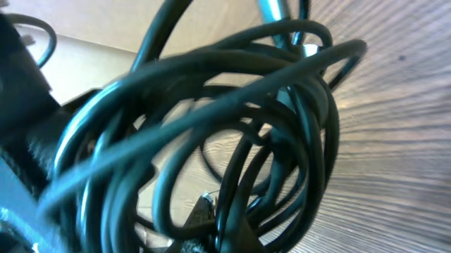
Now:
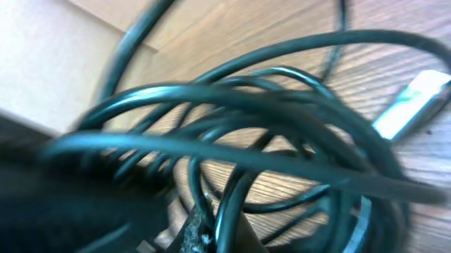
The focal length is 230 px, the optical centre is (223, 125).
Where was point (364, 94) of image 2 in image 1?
hidden
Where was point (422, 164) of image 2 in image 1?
[401, 92]
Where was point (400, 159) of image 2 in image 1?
[382, 94]
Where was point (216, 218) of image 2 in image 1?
on the gripper
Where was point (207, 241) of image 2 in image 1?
on the gripper
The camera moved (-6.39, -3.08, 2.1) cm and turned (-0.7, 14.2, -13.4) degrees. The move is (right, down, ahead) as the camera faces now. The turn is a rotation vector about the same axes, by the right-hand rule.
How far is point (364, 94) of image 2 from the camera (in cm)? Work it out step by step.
In image 1: hidden, so can't triangulate
Depth ≈ 22.6 cm
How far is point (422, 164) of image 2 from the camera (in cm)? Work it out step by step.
In image 1: (401, 92)
Lens distortion: small
Corrected for the turn = (401, 92) rotated by (0.7, -14.2, 13.4) degrees = (326, 124)
Shift in x = 326 − 422 = -96 px
Pixels from centre = 326 − 223 = 103 px
Depth = (focal length × move right − pixels from centre × move ahead) / shift = (230 × (-6.39) − 103 × 2.1) / (-96) = (-1469.7 − 216.3) / (-96) = -1686 / (-96) = 17.6 cm
